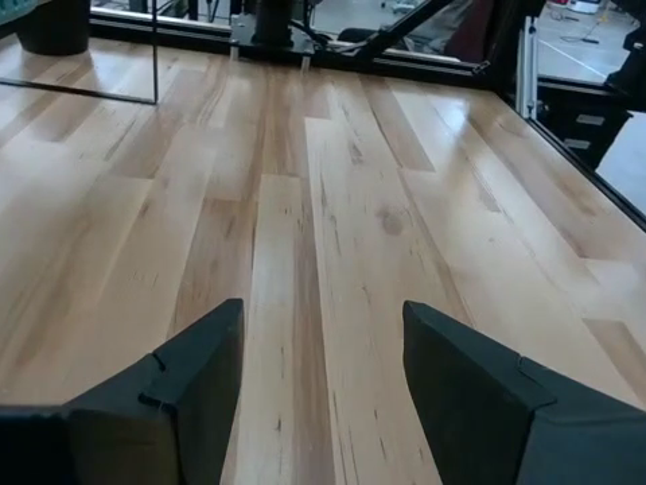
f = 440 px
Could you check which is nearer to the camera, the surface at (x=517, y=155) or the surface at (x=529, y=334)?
The surface at (x=529, y=334).

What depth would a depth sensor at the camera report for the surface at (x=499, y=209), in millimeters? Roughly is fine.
418 millimetres.

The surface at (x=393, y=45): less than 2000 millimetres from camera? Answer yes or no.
Yes.

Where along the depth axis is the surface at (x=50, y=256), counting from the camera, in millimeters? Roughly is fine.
266 millimetres.

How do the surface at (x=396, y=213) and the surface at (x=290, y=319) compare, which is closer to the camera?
The surface at (x=290, y=319).

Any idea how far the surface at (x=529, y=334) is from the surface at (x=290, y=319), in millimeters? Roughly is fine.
158 millimetres.

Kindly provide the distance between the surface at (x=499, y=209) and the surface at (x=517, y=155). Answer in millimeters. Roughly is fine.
148 millimetres.

